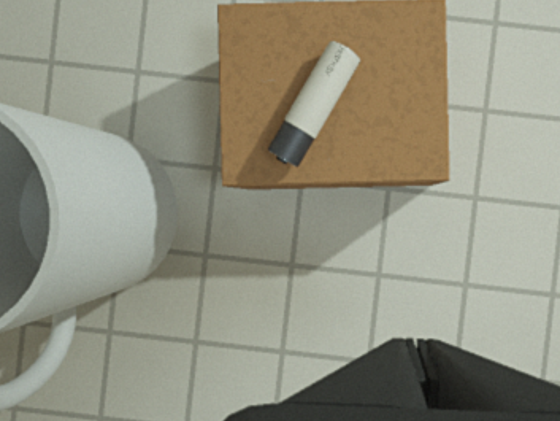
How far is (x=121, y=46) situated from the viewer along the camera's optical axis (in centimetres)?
29.7

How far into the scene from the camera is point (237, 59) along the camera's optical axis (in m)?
0.227

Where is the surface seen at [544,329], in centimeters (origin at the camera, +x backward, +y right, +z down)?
(-26.4, 13.9, 6.3)

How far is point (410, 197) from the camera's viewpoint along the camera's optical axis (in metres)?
0.274

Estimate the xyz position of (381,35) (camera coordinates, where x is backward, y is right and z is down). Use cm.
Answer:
(-21.7, 4.2, -7.2)

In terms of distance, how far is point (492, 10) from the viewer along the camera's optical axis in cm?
26.6

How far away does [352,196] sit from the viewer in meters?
0.279

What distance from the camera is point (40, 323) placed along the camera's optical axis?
30.6 centimetres

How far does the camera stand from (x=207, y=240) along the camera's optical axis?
29.1 cm

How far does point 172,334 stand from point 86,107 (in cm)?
12.8

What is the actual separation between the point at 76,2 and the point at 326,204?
0.553 feet

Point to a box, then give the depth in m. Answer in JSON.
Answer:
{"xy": [367, 115], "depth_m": 0.219}

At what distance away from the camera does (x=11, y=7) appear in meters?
0.306

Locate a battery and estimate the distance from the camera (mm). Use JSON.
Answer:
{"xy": [314, 104], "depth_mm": 208}
